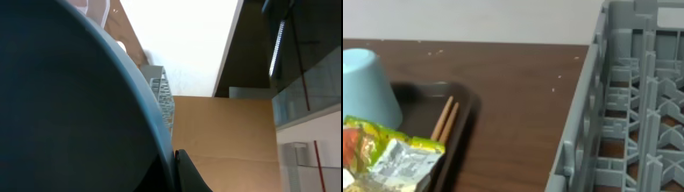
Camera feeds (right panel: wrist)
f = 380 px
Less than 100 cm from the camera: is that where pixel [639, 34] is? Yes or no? Yes.
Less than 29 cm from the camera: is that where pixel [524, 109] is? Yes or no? No.
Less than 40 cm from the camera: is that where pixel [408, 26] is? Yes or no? No.
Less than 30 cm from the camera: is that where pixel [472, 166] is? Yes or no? No.
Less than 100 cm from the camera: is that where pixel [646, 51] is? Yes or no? Yes.
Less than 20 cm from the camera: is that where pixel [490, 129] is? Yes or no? No.
